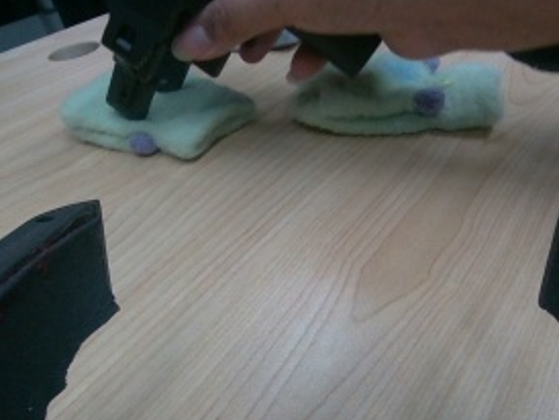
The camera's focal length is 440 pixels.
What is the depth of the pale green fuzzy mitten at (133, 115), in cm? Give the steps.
Real span ≈ 11.4 cm
Edges: (62, 114), (249, 118)
Apparent span = √((249 − 62)² + (118 − 114)²) = 187 px
Distance = focal length × real span ÷ apparent span = 440 × 11.4 ÷ 187 = 26.8 cm
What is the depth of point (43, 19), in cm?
154.2
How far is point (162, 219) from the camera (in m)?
0.209
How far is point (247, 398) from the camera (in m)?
0.136
